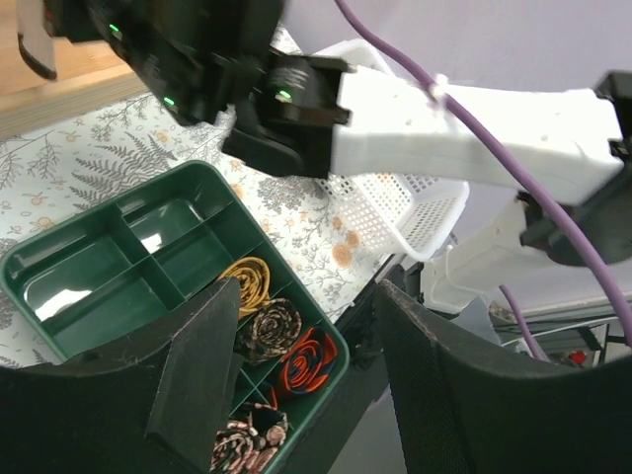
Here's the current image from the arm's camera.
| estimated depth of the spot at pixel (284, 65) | 26.0 centimetres. |
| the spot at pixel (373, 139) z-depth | 24.9 centimetres. |
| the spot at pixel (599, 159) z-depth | 23.1 centimetres. |
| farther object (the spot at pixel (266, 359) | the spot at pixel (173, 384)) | The spot at pixel (266, 359). |
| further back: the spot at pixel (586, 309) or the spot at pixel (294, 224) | The spot at pixel (586, 309). |
